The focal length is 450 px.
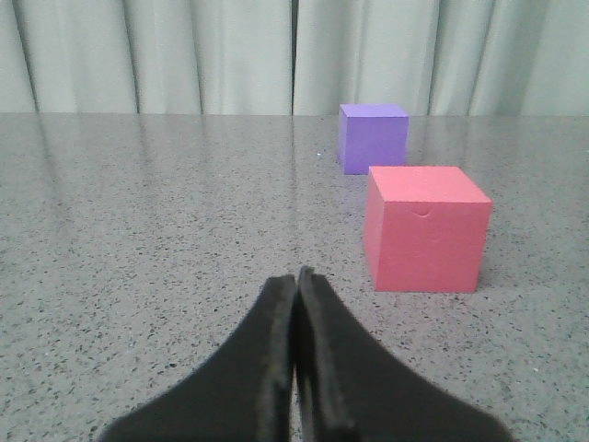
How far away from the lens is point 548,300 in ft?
0.868

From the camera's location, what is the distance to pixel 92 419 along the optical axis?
0.188 meters

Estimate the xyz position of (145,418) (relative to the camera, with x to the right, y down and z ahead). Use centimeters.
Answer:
(-2.0, 2.9, 6.0)

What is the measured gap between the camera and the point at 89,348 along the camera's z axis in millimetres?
226

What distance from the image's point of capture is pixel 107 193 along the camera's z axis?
0.412 meters

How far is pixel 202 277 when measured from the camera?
285 millimetres

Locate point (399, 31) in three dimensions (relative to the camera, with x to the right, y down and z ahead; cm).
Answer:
(15.2, -24.5, 66.0)

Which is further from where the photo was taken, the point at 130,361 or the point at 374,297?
the point at 374,297

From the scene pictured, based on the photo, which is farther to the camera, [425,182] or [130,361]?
[425,182]

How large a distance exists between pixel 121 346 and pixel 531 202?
34.7 cm

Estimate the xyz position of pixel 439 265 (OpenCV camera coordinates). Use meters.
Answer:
(0.084, 0.038, 0.263)

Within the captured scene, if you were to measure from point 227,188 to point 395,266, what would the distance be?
20.7 centimetres

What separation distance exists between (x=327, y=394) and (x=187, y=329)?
185 millimetres

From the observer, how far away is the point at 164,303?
259 mm

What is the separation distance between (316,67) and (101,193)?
1.270ft

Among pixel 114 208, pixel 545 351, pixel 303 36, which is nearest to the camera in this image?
pixel 545 351

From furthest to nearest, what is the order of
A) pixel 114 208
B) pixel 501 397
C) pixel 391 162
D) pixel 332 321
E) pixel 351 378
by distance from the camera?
pixel 391 162
pixel 114 208
pixel 501 397
pixel 332 321
pixel 351 378

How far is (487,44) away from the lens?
67.6cm

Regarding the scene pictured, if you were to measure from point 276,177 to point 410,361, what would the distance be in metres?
0.266

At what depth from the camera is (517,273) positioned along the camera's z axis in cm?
29.0

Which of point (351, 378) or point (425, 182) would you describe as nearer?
point (351, 378)

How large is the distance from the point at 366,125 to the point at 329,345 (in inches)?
14.86

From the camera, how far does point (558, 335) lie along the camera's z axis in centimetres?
23.6
